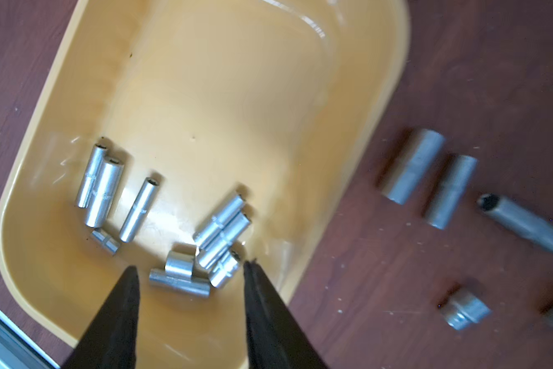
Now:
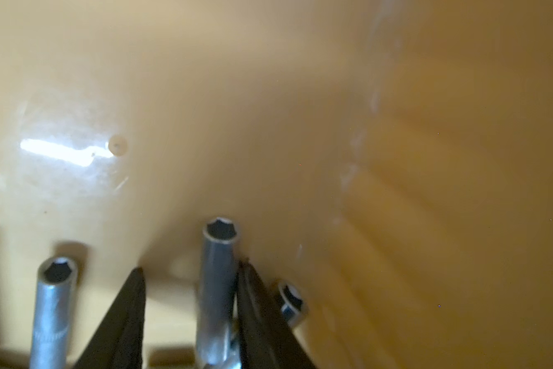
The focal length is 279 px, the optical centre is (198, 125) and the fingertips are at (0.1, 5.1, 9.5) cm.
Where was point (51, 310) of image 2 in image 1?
[145, 196]
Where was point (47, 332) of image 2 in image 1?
[140, 207]
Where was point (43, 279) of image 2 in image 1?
[147, 182]
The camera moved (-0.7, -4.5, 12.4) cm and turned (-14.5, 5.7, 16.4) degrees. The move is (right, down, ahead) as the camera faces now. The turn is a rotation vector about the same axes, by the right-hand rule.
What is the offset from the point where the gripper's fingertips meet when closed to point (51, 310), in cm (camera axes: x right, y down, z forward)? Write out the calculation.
In image 1: (145, 196)
Lens distortion: small
Without the rotation = (145, 196) rotated by (14.5, -5.7, -16.4) degrees = (131, 141)
Disparity in y = 141 − 310 = -169 px
Pixels from centre = 141 − 125 = 16 px
Depth = (focal length × move down − pixels from centre × move ahead) / disparity = (279 × (-4.5) − 16 × 12.4) / (-169) = (-1255.5 − 198.4) / (-169) = -1453.9 / (-169) = 8.6 cm
Right of the camera ≈ -4.5 cm
Down from the camera ≈ 5.4 cm
From the fingertips = (right, down, depth) − fingertips = (-4.5, 5.4, 8.6) − (0.1, 5.1, 9.5) = (-4.6, 0.3, -0.9) cm
Is that point where the fingertips would close? maybe
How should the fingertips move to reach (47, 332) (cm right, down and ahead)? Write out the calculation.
In image 1: (140, 207)
Lens distortion: small
Without the rotation = (140, 207) rotated by (14.5, -5.7, -16.4) degrees = (129, 152)
Disparity in y = 152 − 332 = -180 px
Pixels from centre = 152 − 125 = 27 px
Depth = (focal length × move down − pixels from centre × move ahead) / disparity = (279 × (-4.5) − 27 × 12.4) / (-180) = (-1255.5 − 334.8) / (-180) = -1590.3 / (-180) = 8.8 cm
Right of the camera ≈ -4.8 cm
Down from the camera ≈ 6.1 cm
From the fingertips = (right, down, depth) − fingertips = (-4.8, 6.1, 8.8) − (0.1, 5.1, 9.5) = (-4.9, 1.0, -0.7) cm
Is that point where the fingertips would close? maybe
